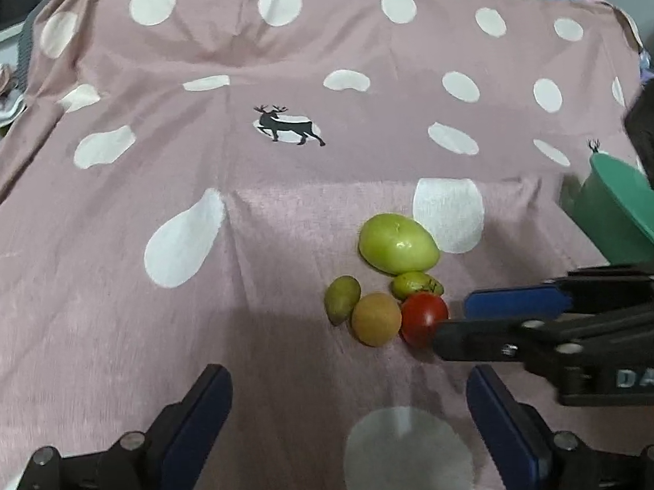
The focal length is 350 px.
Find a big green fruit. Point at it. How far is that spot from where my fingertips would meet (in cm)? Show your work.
Where the fingertips would meet: at (353, 367), depth ≈ 13.1 cm
Big green fruit: at (396, 245), depth ≈ 20.4 cm
Forward = object depth − fingertip depth = 20.4 − 13.1 = 7.3 cm
Right of the fingertips ≈ 2.5 cm
Down from the fingertips ≈ -5.3 cm
Distance = √(forward² + right² + down²) = √(7.3² + 2.5² + (-5.3)²) = 9.4 cm
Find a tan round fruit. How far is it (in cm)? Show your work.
Position in the image: (376, 314)
Opposite edges: (376, 292), (376, 346)
Apparent span = 346 − 292 = 54 px
Actual span ≈ 2.8 cm
Distance = focal length × actual span ÷ apparent span = 350 × 2.8 ÷ 54 = 18.1 cm
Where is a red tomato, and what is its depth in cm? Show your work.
Position in the image: (424, 309)
Opposite edges: (405, 341), (435, 295)
Apparent span = √((435 − 405)² + (341 − 295)²) = 55 px
Actual span ≈ 2.9 cm
Distance = focal length × actual span ÷ apparent span = 350 × 2.9 ÷ 55 = 18.5 cm
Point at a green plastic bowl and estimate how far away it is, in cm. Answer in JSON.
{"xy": [617, 209], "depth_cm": 22.9}
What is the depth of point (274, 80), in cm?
42.2
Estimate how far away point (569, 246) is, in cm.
25.1
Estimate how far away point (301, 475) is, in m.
0.125
